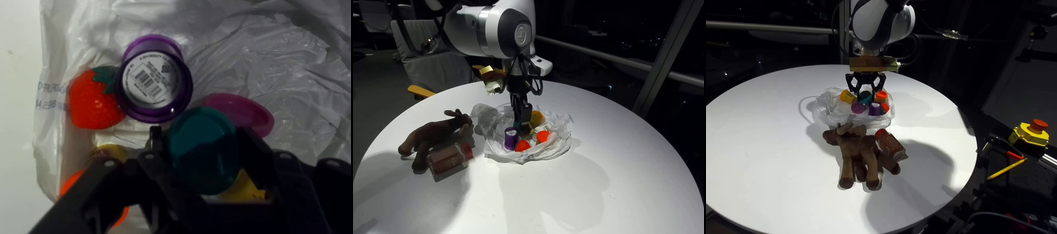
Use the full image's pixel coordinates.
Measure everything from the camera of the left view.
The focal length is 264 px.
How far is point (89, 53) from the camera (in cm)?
18.7
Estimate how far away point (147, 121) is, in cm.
16.6
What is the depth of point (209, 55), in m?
0.200
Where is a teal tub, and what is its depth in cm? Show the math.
Position in the image: (204, 144)
Edge pixels: (196, 107), (207, 195)
Span in the image = √((207 - 196)² + (195 - 107)²) = 89 px
True span ≈ 5.1 cm
Depth = focal length × true span / span in the image = 264 × 5.1 / 89 = 15.1 cm
